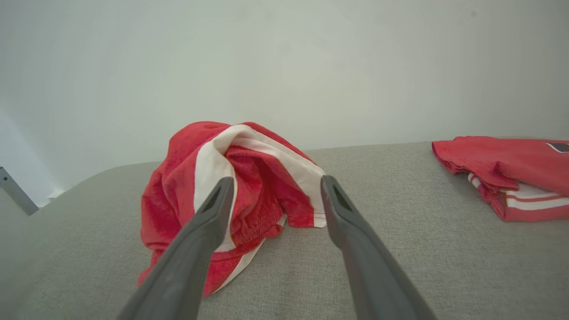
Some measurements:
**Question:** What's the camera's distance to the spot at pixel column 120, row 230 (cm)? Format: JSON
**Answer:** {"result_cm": 30}

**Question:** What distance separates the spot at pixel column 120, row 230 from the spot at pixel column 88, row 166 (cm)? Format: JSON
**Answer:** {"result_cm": 76}

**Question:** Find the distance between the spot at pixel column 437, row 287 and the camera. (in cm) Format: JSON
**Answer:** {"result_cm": 17}

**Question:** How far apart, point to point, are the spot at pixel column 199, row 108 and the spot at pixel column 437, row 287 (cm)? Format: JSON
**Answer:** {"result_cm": 64}

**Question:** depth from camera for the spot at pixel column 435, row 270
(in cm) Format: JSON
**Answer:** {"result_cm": 18}

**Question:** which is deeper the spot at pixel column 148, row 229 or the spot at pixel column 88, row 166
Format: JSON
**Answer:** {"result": "spot at pixel column 88, row 166"}

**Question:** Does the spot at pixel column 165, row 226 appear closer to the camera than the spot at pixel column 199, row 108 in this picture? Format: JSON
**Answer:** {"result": true}

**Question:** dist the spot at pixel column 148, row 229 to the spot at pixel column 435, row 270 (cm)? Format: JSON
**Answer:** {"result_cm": 26}

